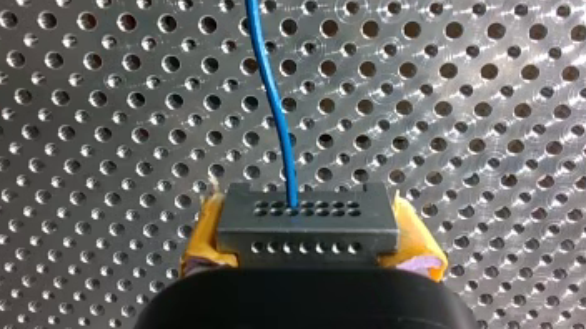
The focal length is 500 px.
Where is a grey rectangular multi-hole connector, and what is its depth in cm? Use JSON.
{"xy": [338, 231], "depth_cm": 10.3}
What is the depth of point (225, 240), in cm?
10.6
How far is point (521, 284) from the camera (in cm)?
30.0
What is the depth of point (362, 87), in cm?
25.7
